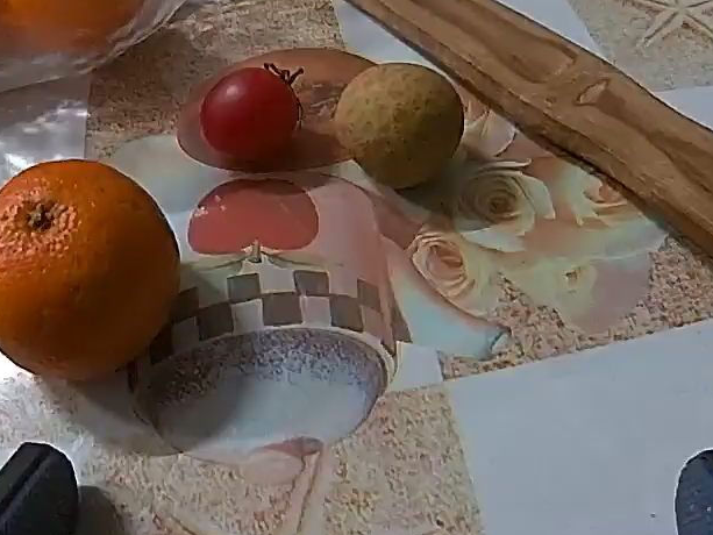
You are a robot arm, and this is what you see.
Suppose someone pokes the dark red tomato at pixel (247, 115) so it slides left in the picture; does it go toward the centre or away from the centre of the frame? away from the centre
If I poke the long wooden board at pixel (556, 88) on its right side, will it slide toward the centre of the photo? yes
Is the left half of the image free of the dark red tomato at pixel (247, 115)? no
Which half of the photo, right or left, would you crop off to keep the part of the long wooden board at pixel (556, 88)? left
